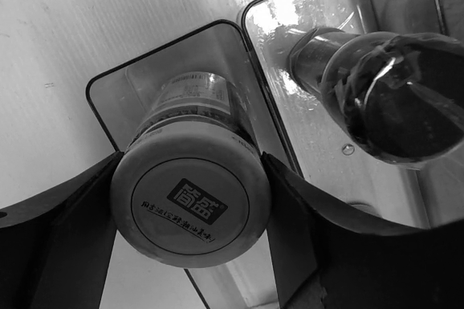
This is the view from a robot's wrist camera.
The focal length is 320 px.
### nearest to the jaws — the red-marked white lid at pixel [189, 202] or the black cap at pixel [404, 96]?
the red-marked white lid

